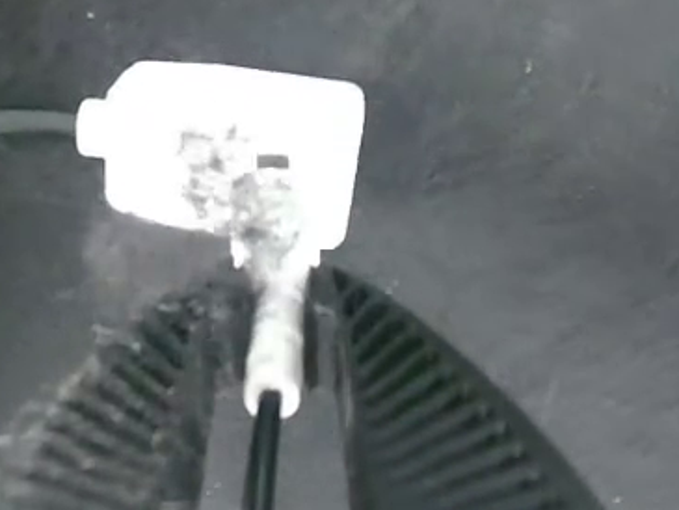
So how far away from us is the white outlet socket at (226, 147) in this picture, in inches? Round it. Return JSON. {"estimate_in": 6}
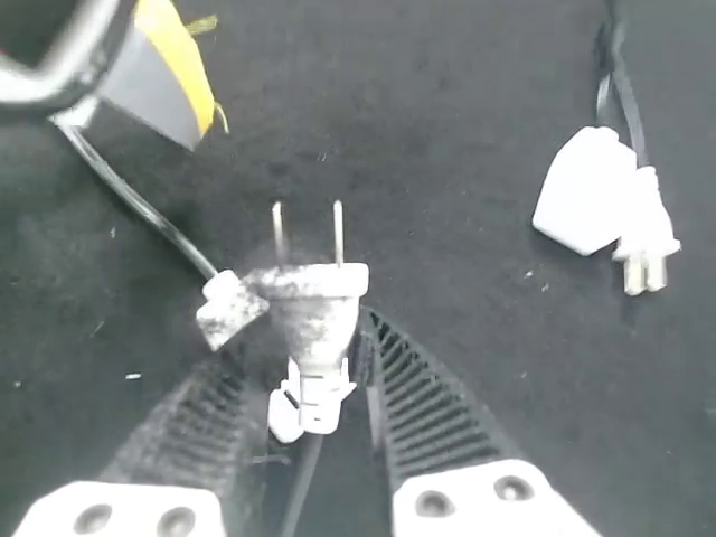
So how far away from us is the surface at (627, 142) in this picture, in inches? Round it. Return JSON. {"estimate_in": 10}
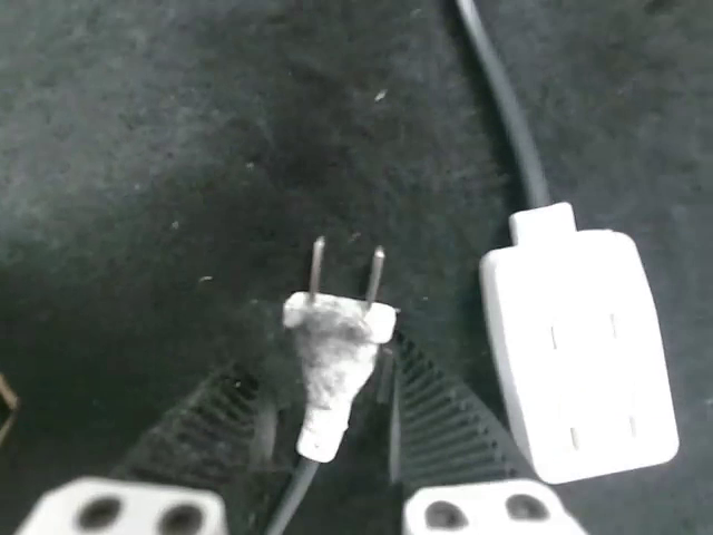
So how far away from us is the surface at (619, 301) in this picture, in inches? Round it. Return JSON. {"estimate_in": 4}
